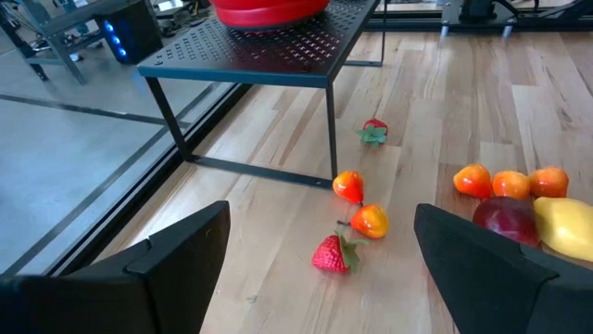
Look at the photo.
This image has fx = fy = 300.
<question>If you cut the photo vertically between the plum seen at (x=505, y=220) and the strawberry seen at (x=331, y=254), would the strawberry seen at (x=331, y=254) be on the left-hand piece? Return JSON.</question>
<answer>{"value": "yes"}</answer>
<question>Camera's view: is leftward or rightward the way to push the strawberry seen at (x=331, y=254) so it ends up touching the lemon seen at (x=566, y=227)? Return JSON.</question>
<answer>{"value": "rightward"}</answer>
<question>To get the lemon seen at (x=566, y=227) farther from the gripper, should someone slide it left or right in the camera image? Return JSON.</question>
<answer>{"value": "right"}</answer>
<question>Should the camera swing right or left to carry the plum seen at (x=505, y=220) away from the centre of the view? Return JSON.</question>
<answer>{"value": "left"}</answer>
